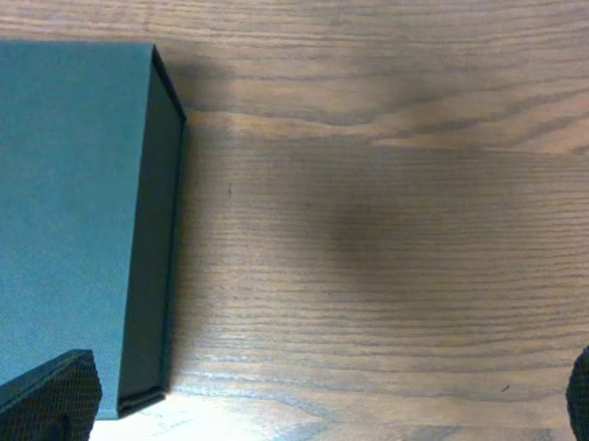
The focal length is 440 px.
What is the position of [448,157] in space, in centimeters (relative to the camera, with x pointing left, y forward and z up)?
(-10.8, 30.6, 4.4)

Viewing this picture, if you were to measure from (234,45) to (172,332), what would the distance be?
0.207 m

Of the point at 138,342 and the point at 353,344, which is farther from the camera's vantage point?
the point at 353,344

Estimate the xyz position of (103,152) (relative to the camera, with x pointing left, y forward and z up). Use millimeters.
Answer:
(92, 215, 33)

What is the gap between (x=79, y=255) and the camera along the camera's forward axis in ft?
0.659

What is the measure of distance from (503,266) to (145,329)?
8.73 inches

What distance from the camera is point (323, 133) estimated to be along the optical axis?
310 mm

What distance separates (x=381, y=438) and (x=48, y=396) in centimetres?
22.3

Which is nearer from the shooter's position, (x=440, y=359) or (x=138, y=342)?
(x=138, y=342)

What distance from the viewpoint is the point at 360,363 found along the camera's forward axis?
267 millimetres

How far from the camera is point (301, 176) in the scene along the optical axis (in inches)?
11.83

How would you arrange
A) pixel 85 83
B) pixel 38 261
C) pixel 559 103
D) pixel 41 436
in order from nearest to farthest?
pixel 41 436, pixel 38 261, pixel 85 83, pixel 559 103

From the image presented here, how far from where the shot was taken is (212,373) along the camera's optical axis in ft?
0.868

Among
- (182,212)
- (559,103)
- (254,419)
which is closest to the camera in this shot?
(254,419)

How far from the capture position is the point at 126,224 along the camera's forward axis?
0.205 meters

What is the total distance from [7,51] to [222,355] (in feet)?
0.661

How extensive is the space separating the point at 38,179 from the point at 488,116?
0.938 feet

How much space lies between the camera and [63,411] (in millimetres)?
81

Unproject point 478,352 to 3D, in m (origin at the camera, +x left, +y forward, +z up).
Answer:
(-0.114, 0.270, -0.082)

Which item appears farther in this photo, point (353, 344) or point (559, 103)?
point (559, 103)

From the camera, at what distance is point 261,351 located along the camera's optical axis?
268 mm

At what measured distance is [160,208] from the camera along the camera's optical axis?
0.253m

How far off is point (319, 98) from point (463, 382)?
0.211m
